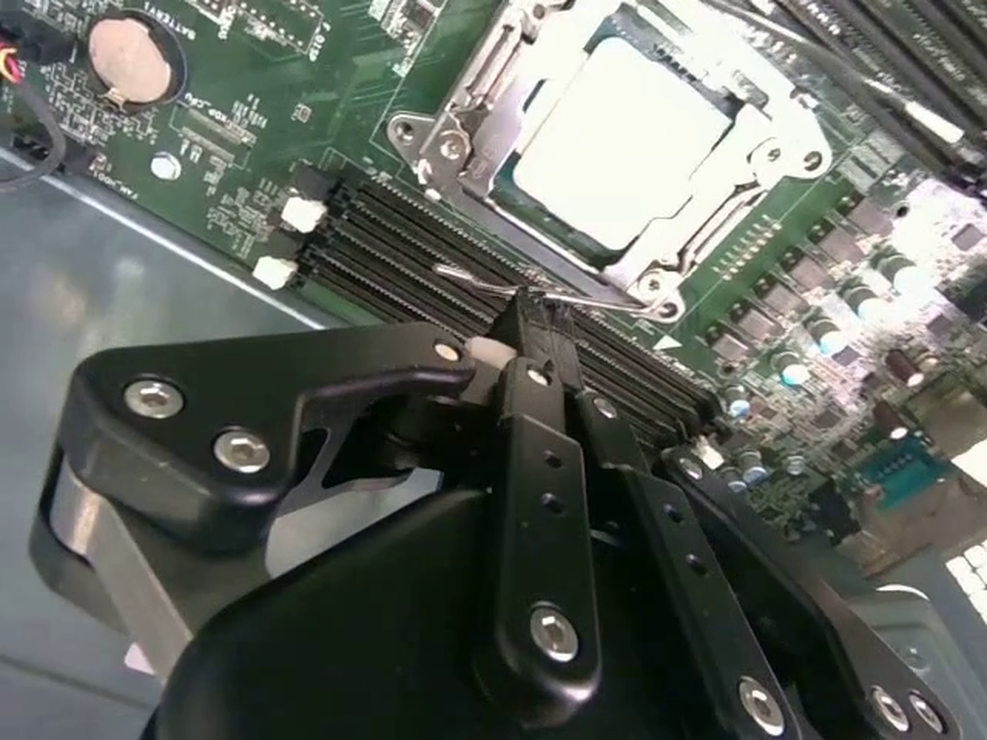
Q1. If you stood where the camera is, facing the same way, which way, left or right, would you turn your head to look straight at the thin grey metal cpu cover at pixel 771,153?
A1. Right.

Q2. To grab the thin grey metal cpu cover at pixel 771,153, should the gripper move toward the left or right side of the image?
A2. Right.

